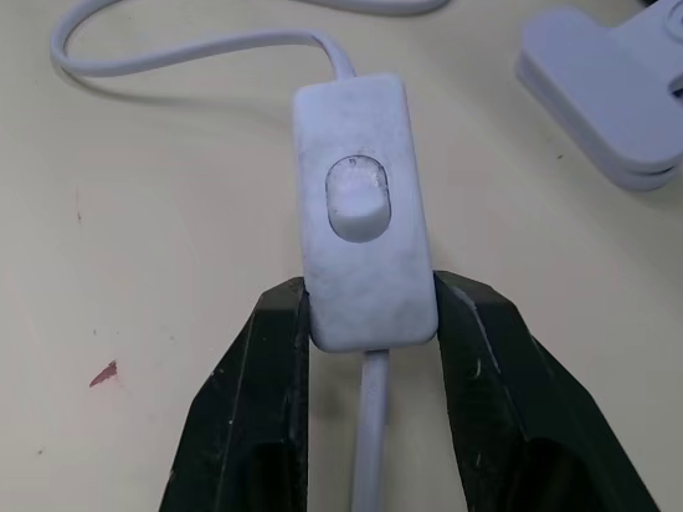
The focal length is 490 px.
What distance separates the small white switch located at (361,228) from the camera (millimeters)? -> 89 mm
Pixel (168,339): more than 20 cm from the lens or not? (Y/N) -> N
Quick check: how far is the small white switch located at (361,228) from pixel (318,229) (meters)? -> 0.008 m
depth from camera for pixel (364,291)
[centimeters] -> 8.9 cm
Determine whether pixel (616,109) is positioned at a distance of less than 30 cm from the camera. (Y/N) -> Y
